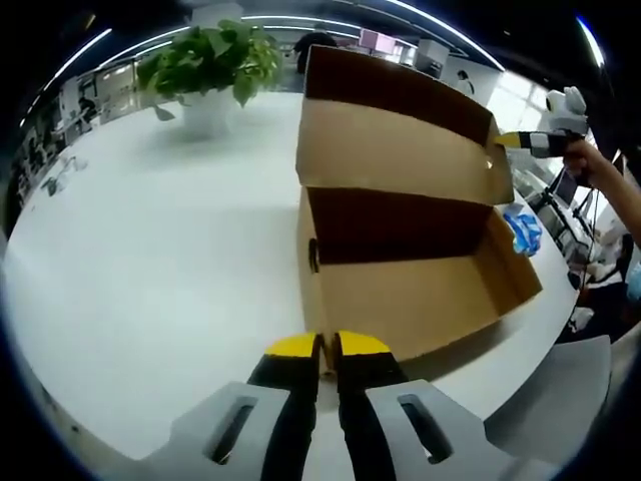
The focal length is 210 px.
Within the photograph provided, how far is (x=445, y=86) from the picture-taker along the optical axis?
19.2 centimetres

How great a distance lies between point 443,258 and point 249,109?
2.295ft

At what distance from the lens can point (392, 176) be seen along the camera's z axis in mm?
217

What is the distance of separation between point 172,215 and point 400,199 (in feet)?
1.00

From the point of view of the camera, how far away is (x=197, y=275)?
0.20 metres

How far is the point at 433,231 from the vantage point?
0.25 metres

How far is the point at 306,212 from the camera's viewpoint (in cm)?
15.8

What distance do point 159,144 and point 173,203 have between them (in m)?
0.30

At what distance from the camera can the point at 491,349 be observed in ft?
0.64

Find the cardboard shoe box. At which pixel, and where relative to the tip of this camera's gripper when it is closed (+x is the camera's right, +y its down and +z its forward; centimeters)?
[416,276], offset (10.7, -0.6, 10.9)

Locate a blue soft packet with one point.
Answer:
(523, 228)

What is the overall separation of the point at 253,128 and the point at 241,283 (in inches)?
17.08

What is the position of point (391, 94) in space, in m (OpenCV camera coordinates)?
(0.074, -0.169, 0.200)

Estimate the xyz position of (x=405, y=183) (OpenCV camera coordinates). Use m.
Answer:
(0.086, -0.061, 0.221)

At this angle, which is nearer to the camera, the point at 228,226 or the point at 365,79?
the point at 365,79

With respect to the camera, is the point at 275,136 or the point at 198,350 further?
the point at 275,136

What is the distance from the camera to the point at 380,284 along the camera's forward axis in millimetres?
222

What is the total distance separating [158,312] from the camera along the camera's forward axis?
162mm

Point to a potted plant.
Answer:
(210,60)

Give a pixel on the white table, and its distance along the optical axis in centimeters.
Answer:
[150, 251], 20.4 centimeters

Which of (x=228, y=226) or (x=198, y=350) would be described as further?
(x=228, y=226)
